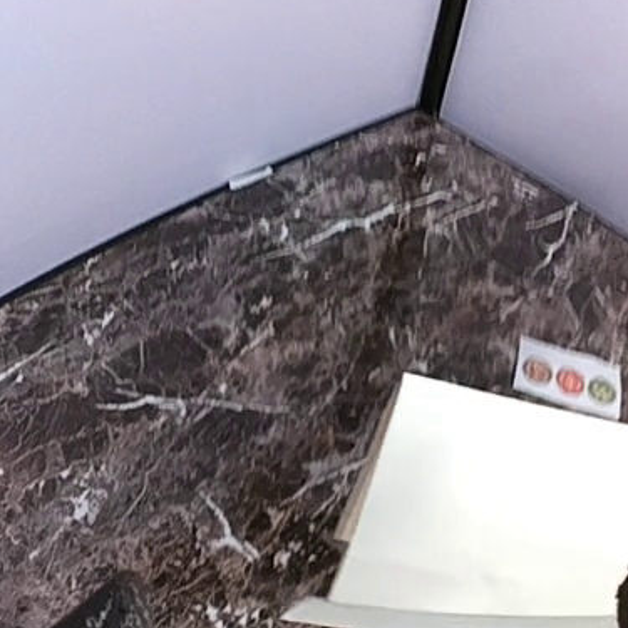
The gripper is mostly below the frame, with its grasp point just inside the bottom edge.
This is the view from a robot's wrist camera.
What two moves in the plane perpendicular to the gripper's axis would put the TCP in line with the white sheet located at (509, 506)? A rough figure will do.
0.04 meters to the right; 0.04 meters down
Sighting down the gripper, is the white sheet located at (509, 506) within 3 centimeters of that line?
No
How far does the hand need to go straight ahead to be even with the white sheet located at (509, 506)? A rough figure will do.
0.07 meters
